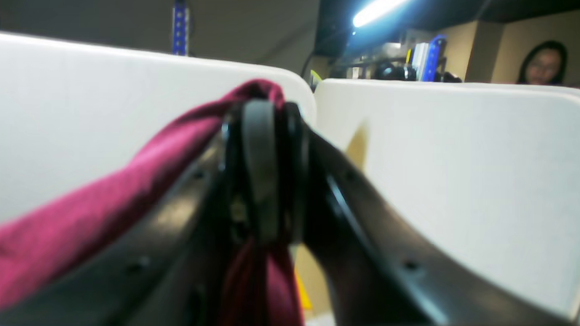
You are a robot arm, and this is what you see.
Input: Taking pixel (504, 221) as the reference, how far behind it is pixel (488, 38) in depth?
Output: My estimate is 3.308 m.
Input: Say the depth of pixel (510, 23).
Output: It's about 3.689 m away.
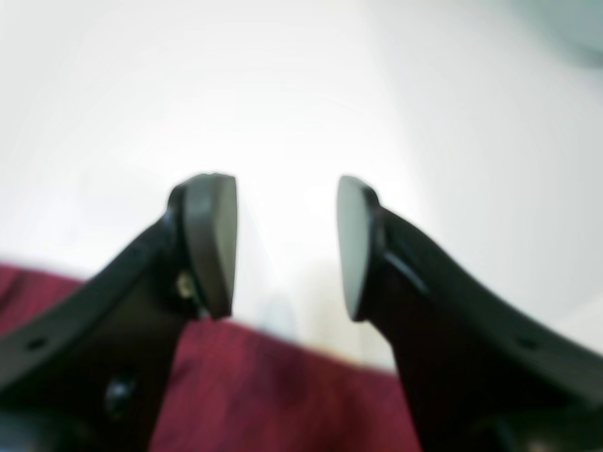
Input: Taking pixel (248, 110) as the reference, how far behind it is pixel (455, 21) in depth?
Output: My estimate is 0.047 m.
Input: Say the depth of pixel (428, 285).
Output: It's about 0.070 m away.
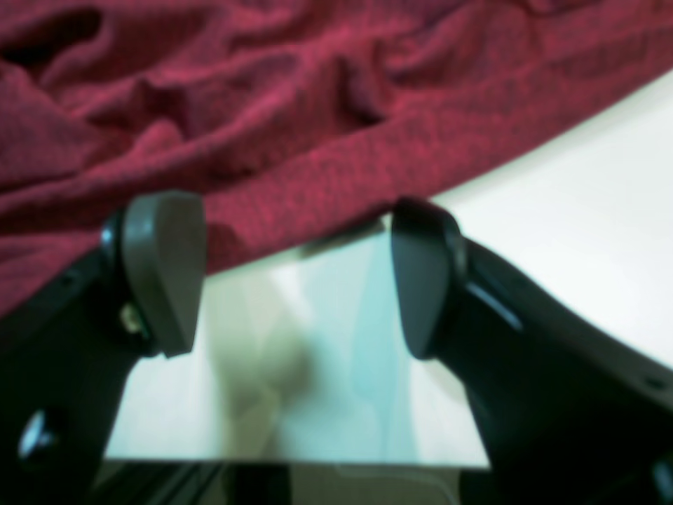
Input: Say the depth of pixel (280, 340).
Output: It's about 0.134 m away.
